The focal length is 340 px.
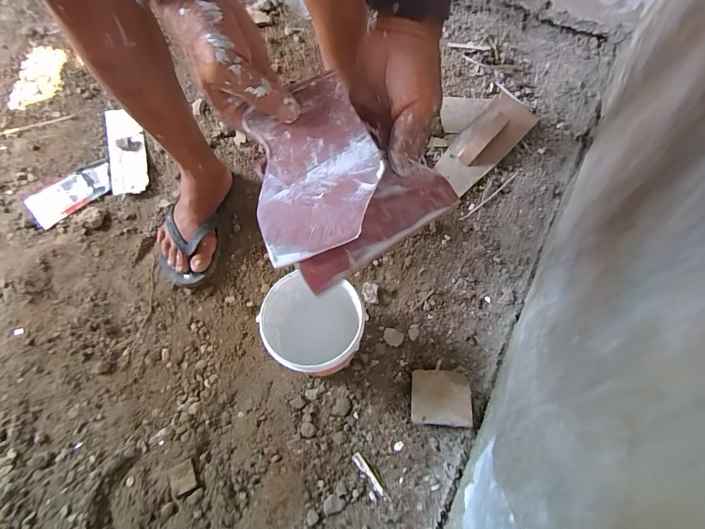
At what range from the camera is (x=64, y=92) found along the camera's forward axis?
82.8 centimetres

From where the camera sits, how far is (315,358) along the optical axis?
0.60 metres

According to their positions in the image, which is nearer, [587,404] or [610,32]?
[587,404]

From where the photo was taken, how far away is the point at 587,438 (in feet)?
1.06

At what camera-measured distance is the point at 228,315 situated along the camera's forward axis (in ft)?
2.18

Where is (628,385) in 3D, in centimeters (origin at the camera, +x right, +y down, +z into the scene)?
(24.6, 10.7, 30.7)

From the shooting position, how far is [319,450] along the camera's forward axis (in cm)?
58.5

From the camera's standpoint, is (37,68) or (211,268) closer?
(211,268)

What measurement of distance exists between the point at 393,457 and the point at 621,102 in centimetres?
83.3

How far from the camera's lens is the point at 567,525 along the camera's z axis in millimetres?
298

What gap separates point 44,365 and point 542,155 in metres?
1.10

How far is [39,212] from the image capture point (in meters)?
0.72

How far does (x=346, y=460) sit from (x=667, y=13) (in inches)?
41.90

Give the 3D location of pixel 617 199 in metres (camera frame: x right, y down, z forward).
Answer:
(0.379, -0.093, 0.493)

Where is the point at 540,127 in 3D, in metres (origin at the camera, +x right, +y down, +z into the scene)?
(0.462, -0.338, 0.849)

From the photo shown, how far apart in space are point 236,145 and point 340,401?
59.7 cm

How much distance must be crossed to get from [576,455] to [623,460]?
0.06 m

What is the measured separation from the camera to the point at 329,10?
1.809 ft

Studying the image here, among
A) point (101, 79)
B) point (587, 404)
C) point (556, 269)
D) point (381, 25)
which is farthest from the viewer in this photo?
point (556, 269)

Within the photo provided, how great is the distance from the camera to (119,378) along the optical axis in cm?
61.8

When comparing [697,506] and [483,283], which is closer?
[697,506]

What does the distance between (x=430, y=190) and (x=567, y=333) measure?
0.951ft

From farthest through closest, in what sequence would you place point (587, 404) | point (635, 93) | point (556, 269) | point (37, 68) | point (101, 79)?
point (37, 68) → point (635, 93) → point (556, 269) → point (101, 79) → point (587, 404)
